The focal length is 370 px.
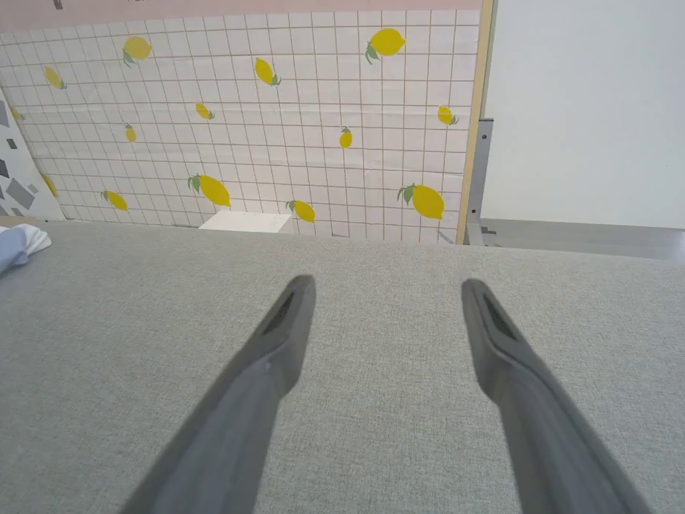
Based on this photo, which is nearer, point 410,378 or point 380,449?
point 380,449

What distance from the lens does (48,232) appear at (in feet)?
1.756

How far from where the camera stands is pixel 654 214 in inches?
37.53

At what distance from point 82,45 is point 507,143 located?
109.6 centimetres

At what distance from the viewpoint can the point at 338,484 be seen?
0.683 feet

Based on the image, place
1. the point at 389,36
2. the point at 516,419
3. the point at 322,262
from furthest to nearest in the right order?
the point at 389,36
the point at 322,262
the point at 516,419

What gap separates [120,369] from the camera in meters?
0.293

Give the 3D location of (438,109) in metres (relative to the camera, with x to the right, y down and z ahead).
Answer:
(0.213, -0.327, 0.794)

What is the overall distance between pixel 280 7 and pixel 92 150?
690mm

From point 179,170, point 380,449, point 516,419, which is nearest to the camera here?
point 516,419

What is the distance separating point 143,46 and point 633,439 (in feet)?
3.636

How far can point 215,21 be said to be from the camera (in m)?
0.811

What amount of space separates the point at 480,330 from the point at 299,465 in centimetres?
18.0

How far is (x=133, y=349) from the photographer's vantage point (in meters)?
0.309

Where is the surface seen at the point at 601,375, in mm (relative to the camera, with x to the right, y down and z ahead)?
(188, 86, 249)

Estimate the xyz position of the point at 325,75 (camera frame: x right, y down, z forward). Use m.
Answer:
(-0.035, -0.405, 0.817)

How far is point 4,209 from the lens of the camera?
1.241 metres

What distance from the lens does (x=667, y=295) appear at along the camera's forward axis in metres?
0.328

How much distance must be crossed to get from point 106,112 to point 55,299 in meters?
0.822

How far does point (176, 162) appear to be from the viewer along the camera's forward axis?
1.035m

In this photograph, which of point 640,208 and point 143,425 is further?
point 640,208

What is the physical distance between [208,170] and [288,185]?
0.225m
